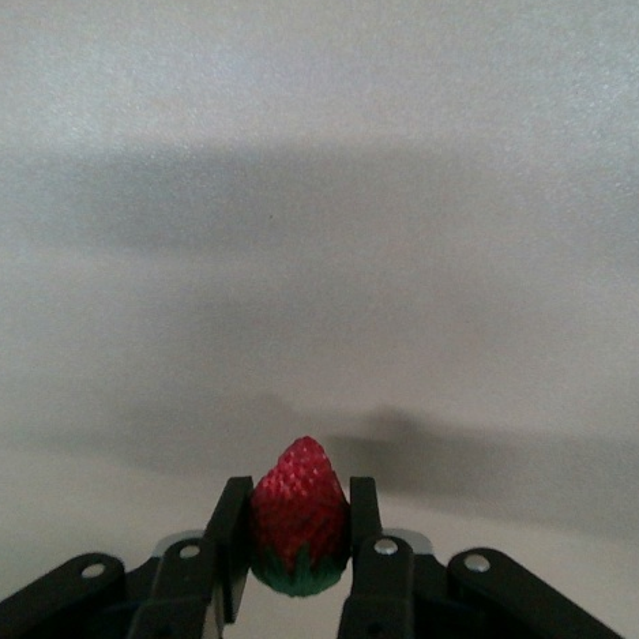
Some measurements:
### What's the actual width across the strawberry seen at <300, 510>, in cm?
approximately 2.6 centimetres

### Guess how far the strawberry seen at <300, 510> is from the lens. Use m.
approximately 0.137 metres

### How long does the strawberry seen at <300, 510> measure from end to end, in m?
approximately 0.040 metres

